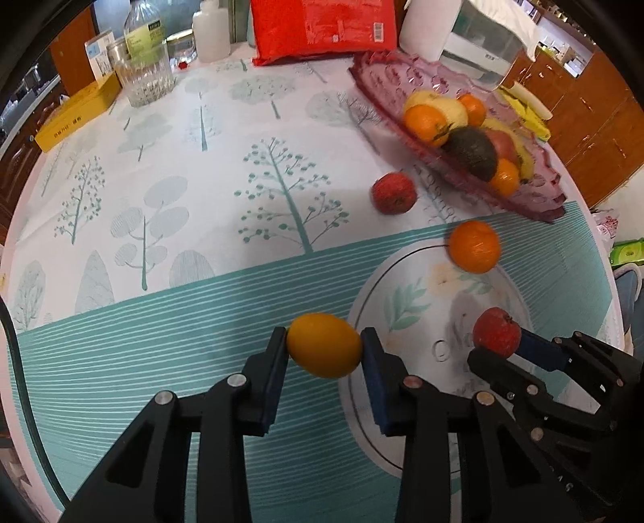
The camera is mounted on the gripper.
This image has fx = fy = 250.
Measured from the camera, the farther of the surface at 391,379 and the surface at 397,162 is the surface at 397,162.
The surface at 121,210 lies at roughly 17 cm from the camera.
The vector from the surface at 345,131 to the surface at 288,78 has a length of 14 cm.
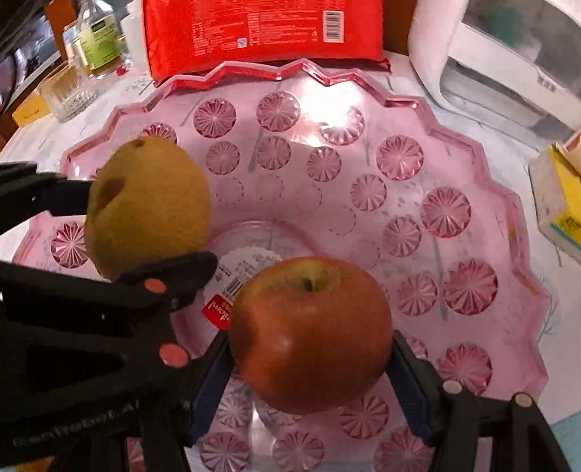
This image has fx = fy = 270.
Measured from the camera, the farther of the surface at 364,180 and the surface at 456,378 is the surface at 364,180.
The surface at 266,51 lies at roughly 24 cm from the camera.
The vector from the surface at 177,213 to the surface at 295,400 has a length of 8 cm.
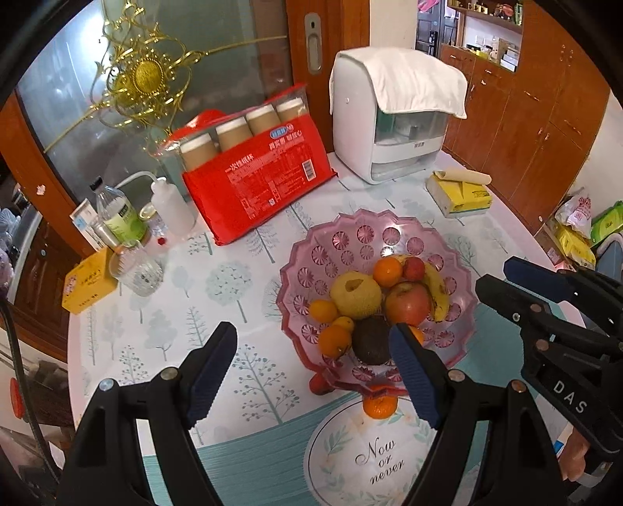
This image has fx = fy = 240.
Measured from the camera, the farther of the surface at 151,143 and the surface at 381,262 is the surface at 151,143.
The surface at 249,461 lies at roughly 24 cm from the camera.
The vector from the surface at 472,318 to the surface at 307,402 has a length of 25 cm.
